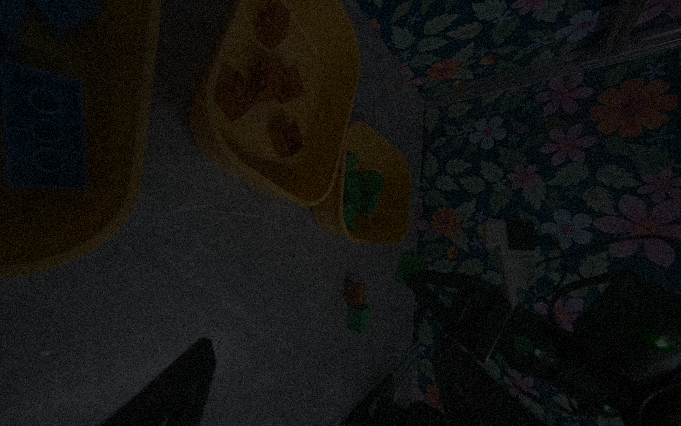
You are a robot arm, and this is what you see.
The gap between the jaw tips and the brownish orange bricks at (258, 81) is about 10.0 inches.
